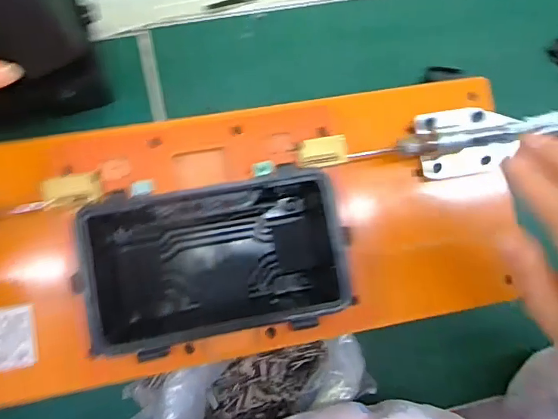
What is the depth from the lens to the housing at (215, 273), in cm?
34.9
